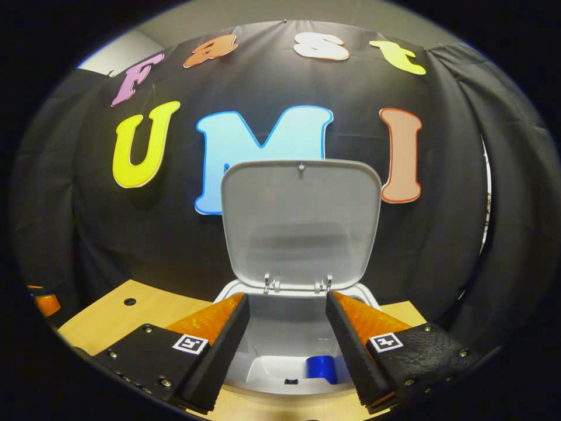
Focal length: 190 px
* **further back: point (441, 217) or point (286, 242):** Point (441, 217)
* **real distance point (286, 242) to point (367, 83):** 55.3 centimetres
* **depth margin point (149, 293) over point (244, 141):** 7.7 centimetres
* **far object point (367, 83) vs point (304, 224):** Point (367, 83)
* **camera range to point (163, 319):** 37.5 centimetres
